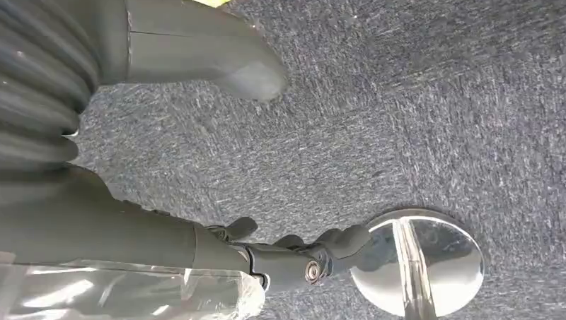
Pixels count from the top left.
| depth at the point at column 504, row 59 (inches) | 21.8 |
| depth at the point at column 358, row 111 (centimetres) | 65.4 |
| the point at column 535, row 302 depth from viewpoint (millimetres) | 712 |
